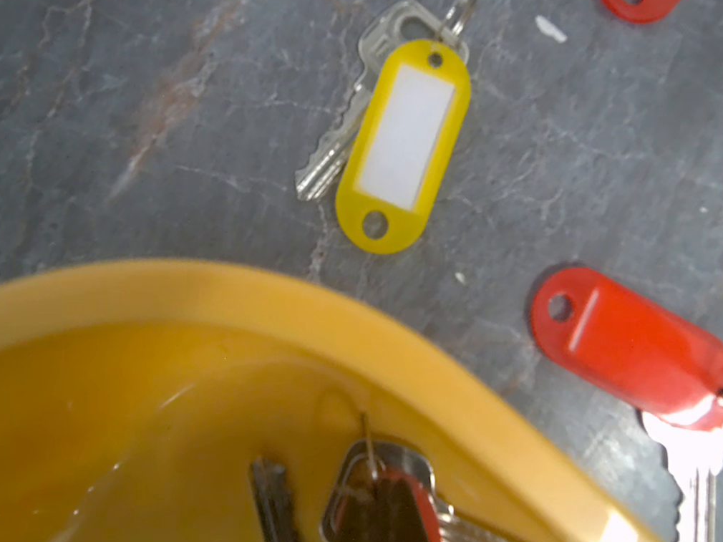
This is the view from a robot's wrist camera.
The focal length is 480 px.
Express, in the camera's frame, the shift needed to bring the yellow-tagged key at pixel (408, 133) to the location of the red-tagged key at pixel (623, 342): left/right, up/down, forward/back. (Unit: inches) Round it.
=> Right: 2 in, down: 2 in and back: 0 in
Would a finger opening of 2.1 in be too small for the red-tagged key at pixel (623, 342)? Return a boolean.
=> False
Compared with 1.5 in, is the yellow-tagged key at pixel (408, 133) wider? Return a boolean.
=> False
